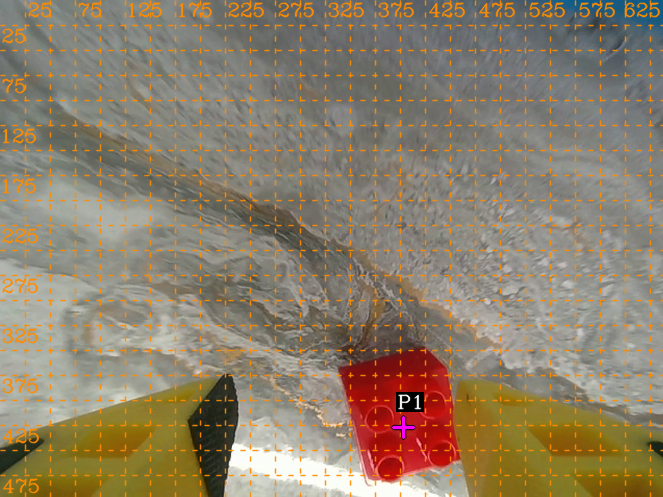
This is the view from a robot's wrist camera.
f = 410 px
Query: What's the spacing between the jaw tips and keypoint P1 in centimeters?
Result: 4.1 cm.
